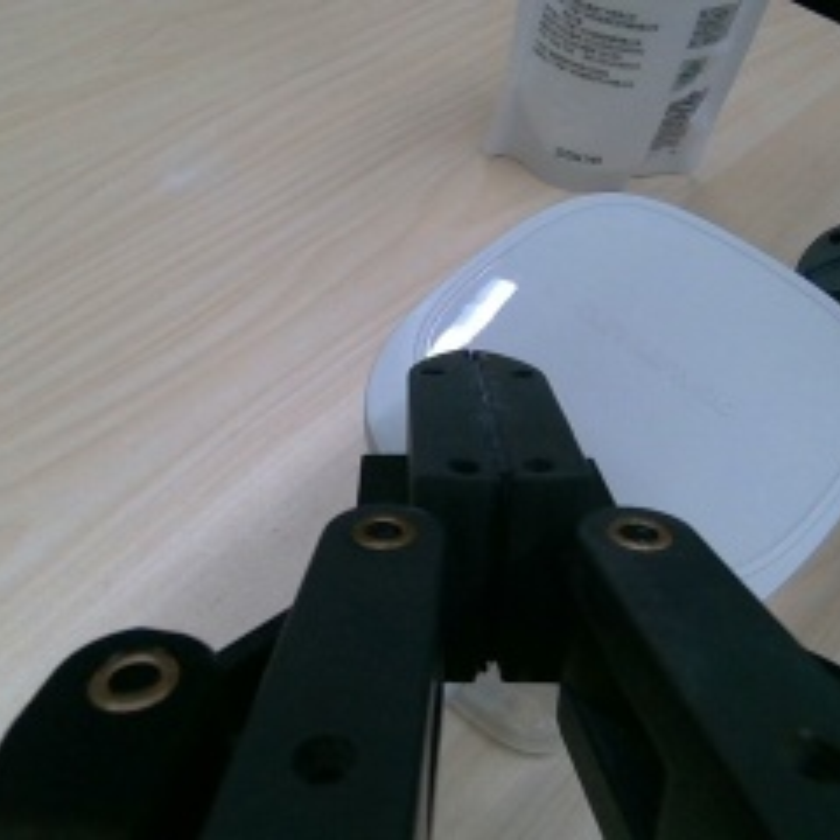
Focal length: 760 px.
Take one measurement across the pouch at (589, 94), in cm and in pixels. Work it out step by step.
Physical size: about 9.1 cm
Endpoints: (505, 94), (726, 94)
Size in pixels = 726 - 505 = 221 px
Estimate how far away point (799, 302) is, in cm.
13.0
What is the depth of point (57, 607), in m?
0.213
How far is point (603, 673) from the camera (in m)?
0.074
